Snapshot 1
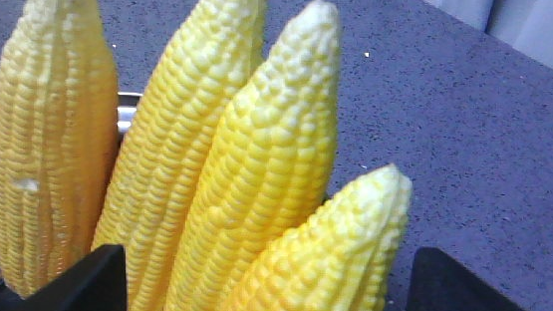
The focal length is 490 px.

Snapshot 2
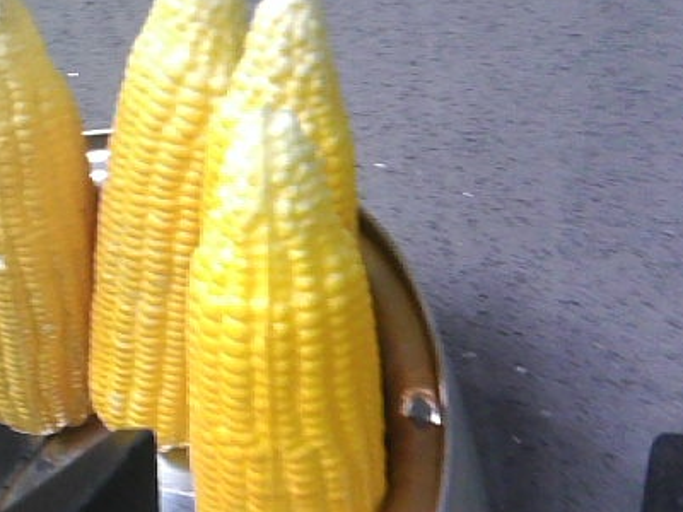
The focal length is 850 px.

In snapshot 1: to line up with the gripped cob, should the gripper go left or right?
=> Left.
